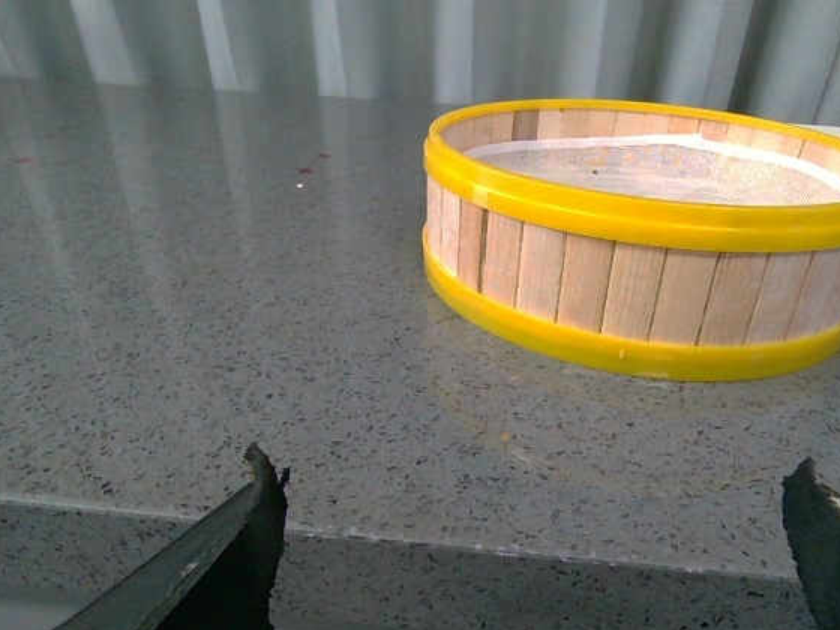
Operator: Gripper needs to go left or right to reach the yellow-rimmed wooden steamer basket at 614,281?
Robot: right
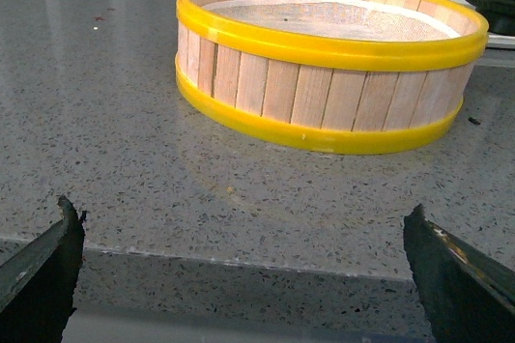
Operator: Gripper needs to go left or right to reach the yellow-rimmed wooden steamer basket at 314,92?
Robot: right
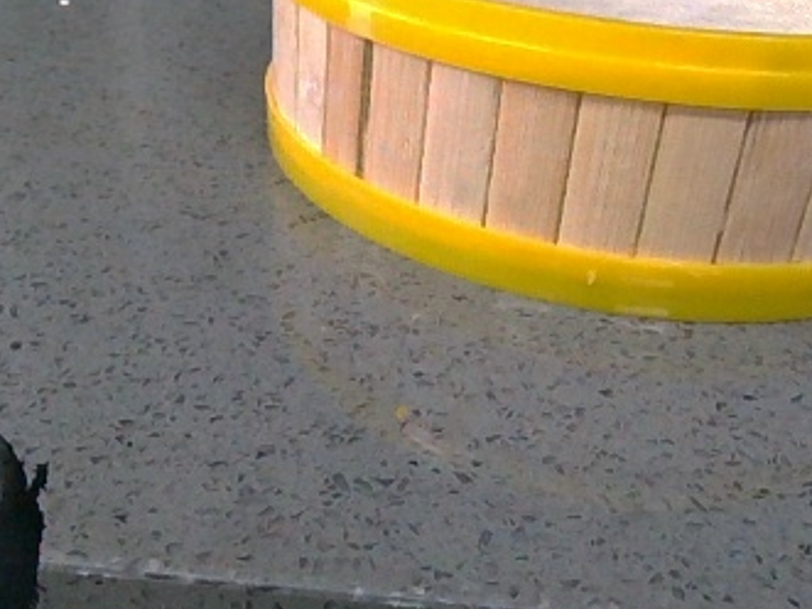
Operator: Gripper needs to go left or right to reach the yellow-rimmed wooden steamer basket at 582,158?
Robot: right
